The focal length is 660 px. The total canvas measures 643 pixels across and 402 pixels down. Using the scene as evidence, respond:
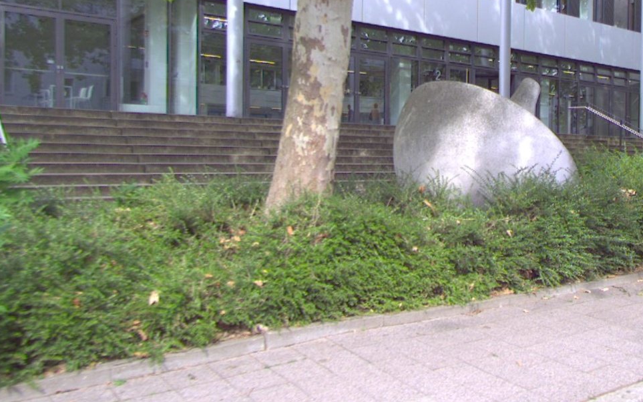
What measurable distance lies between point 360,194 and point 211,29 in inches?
508

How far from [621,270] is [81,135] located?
881cm

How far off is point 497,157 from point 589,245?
137 centimetres

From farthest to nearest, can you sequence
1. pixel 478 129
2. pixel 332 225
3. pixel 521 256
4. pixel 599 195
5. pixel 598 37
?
pixel 598 37 → pixel 478 129 → pixel 599 195 → pixel 521 256 → pixel 332 225

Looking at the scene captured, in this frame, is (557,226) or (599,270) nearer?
(557,226)

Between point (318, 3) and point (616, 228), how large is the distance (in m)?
4.00

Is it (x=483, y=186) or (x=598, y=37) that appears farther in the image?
(x=598, y=37)

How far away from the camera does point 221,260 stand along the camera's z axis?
16.1 ft

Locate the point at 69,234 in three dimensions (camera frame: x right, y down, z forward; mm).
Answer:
(-1560, 196, 4542)

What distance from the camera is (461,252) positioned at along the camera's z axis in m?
5.91

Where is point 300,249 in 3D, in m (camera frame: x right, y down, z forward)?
(-0.15, 0.35, 5.16)

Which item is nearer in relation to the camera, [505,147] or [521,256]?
[521,256]

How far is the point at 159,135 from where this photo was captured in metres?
12.4

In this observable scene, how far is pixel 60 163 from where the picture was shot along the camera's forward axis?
1067 centimetres

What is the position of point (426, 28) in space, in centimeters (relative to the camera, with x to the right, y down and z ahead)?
(349, -555, 2170)

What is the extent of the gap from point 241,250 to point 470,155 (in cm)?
330

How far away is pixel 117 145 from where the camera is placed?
11.7 meters

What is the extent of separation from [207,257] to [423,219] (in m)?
1.81

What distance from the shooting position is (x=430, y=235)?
5778mm

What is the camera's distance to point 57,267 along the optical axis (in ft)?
14.2

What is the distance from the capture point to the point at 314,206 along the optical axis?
5409 mm

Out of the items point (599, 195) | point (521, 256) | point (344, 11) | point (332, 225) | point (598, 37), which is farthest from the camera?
point (598, 37)

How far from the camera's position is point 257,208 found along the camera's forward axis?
6199 mm
